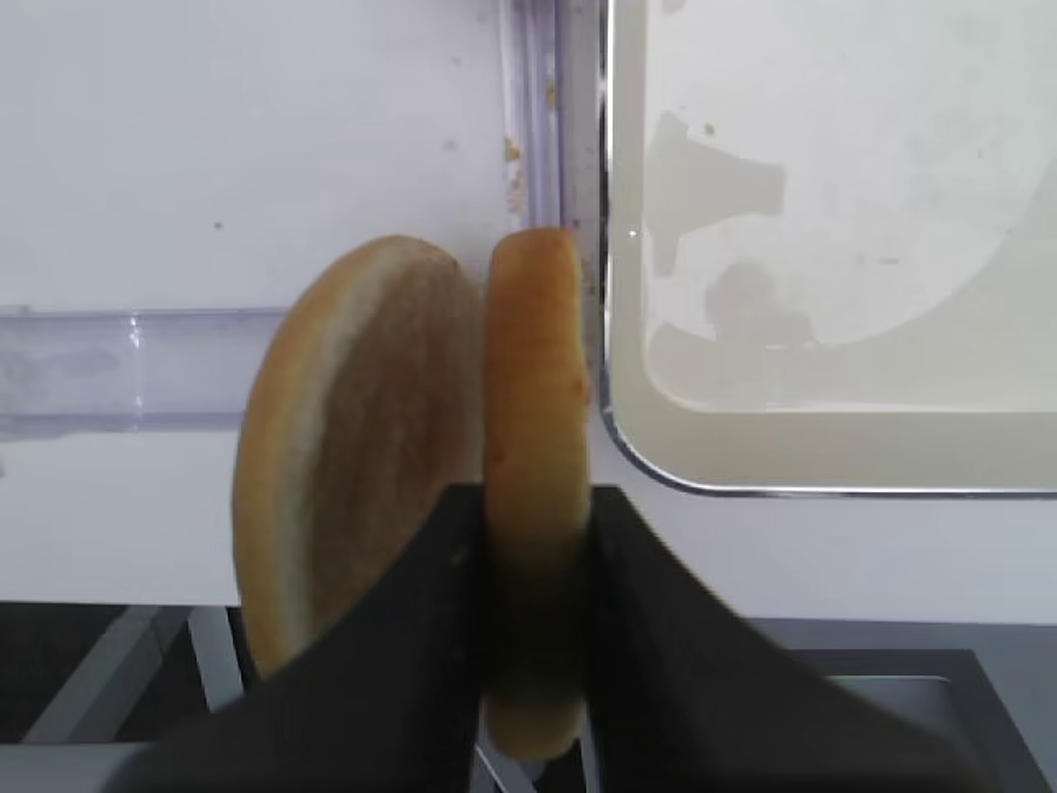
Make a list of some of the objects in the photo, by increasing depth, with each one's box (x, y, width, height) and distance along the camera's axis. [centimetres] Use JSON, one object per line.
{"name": "clear plastic strip", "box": [499, 0, 63, 228], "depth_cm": 18.4}
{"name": "clear plastic strip", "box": [0, 309, 284, 130], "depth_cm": 22.7}

